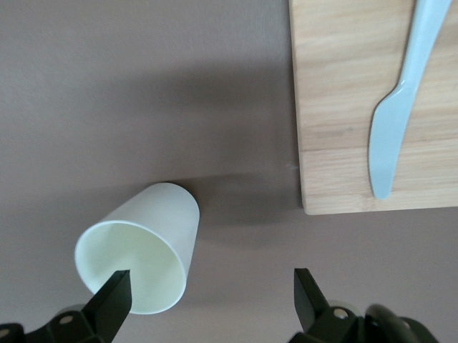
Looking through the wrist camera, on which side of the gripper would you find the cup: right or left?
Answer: left
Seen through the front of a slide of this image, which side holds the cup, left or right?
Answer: left
